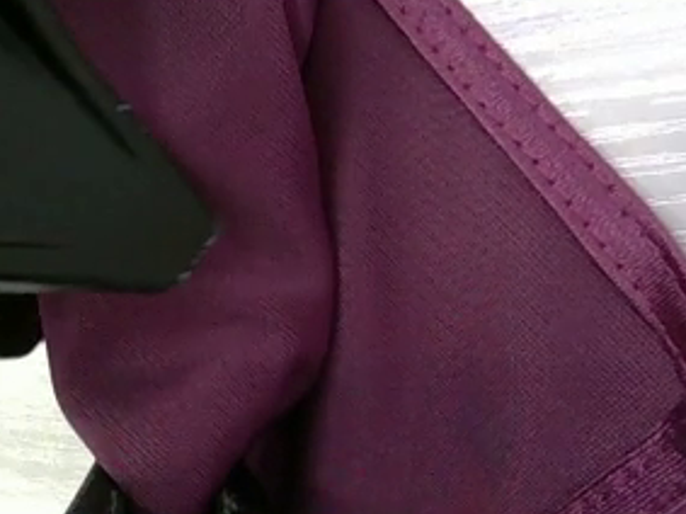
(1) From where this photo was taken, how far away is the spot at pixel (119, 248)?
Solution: 4.2 inches
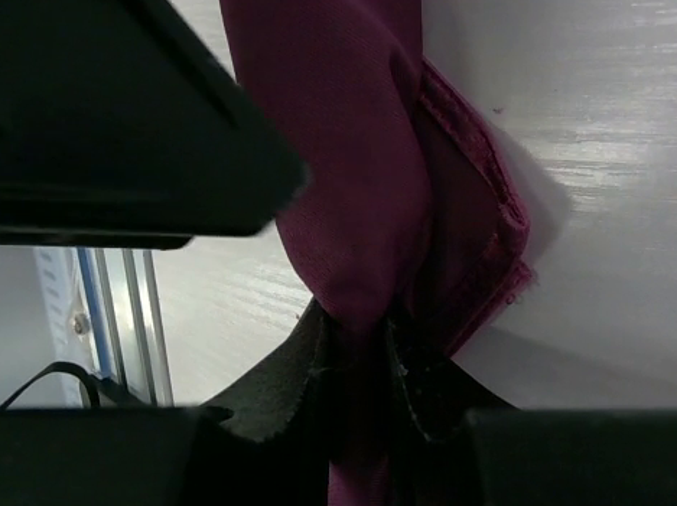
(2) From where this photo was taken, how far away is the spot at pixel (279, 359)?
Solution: 4.2 inches
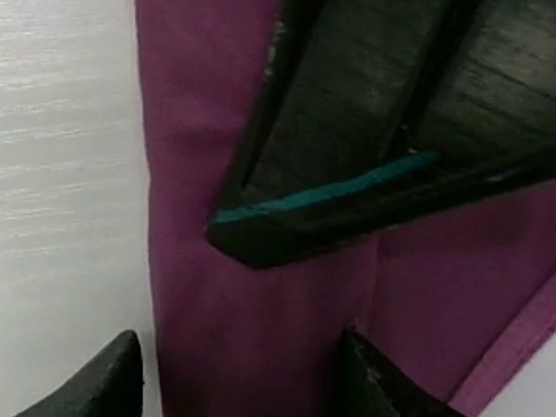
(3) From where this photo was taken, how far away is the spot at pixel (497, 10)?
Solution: 4.1 inches
